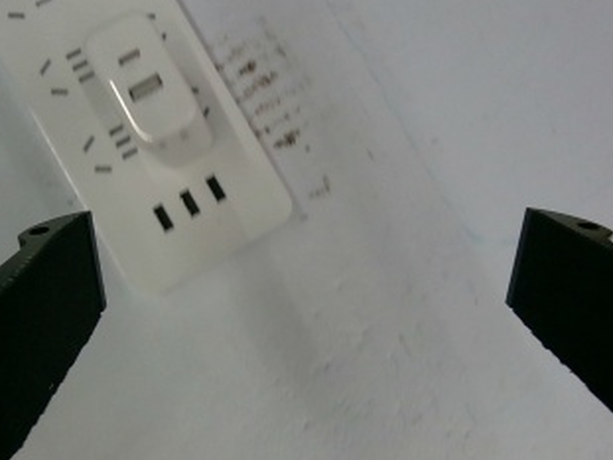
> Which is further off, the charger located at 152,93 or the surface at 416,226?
The surface at 416,226
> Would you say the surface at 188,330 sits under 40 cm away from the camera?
Yes
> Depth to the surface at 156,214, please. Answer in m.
Approximately 0.192 m
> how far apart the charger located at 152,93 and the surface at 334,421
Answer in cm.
Approximately 19.0 cm
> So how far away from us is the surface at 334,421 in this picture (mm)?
Approximately 230 mm
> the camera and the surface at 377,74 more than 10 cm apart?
Yes
